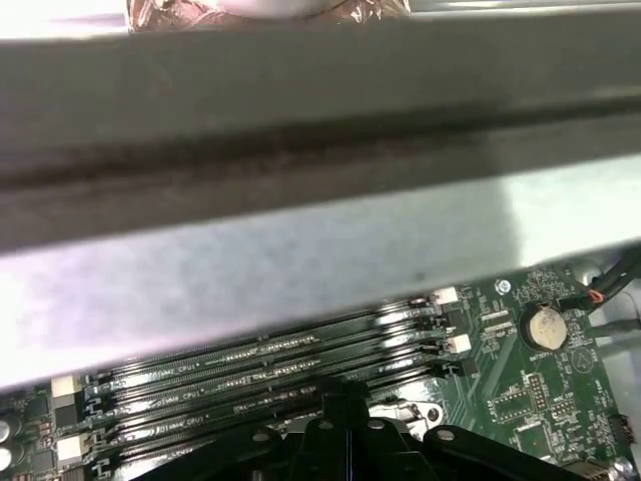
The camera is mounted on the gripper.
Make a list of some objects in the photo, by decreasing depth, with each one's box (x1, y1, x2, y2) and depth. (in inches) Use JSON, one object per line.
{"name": "black cable", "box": [591, 319, 641, 338], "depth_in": 8.8}
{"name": "black cable", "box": [590, 248, 641, 295], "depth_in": 8.7}
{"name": "black cable", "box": [591, 265, 641, 312], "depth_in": 8.6}
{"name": "green circuit board", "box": [440, 269, 631, 465], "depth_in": 7.4}

